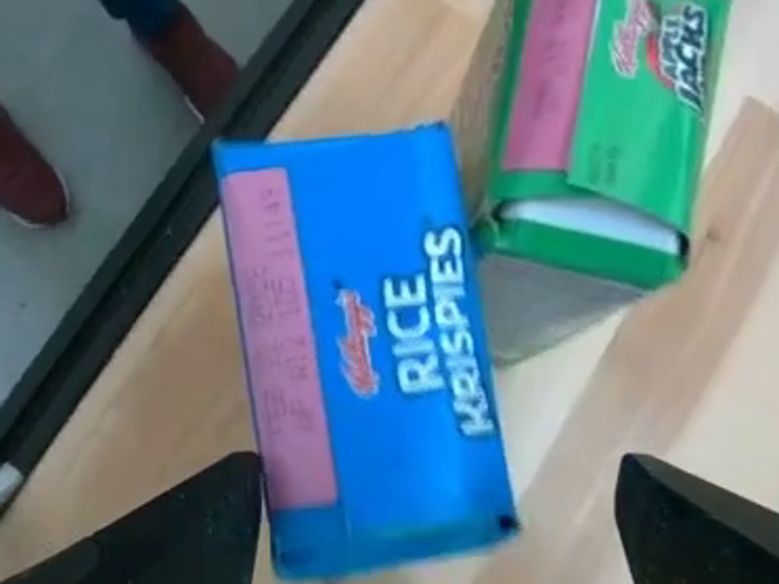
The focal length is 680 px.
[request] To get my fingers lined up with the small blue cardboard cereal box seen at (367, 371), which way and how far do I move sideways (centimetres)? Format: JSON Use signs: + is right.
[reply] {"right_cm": -1.2}
